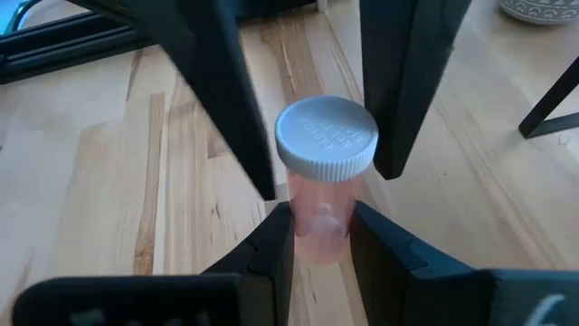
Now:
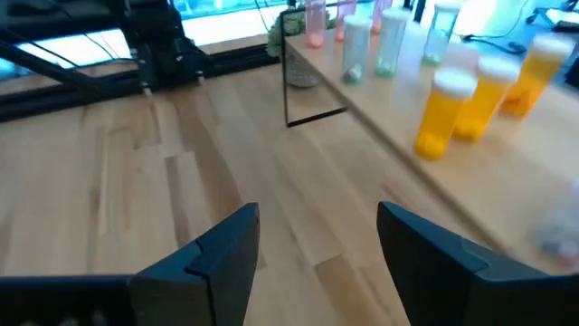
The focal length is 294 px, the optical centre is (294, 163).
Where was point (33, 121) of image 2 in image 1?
[69, 77]
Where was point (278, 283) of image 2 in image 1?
out of view
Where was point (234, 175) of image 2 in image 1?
hidden
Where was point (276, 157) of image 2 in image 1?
[510, 225]
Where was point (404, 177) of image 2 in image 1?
out of view
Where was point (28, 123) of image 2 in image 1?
[63, 80]
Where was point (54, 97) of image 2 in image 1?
[94, 34]
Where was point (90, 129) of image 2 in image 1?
[142, 99]
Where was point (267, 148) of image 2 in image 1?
[483, 195]
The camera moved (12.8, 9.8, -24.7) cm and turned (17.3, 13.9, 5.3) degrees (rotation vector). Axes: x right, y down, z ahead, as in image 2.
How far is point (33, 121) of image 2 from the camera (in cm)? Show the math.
In image 1: (69, 77)
Lens distortion: small
With the camera's turn undone = (69, 77) rotated by (-17.3, -13.9, -5.3) degrees = (-65, 188)
Parallax in x = -65 - 33 = -98 px
Pixels from centre = -65 - 294 = -359 px
Depth = (focal length * move right - pixels from centre * move ahead) / parallax = (294 * 12.8 - (-359) * (-24.7)) / (-98) = (3763.2 - 8867.3) / (-98) = -5104.1 / (-98) = 52.1 cm
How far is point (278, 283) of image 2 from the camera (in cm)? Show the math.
In image 1: out of view, so can't triangulate
Depth: about 30.6 cm
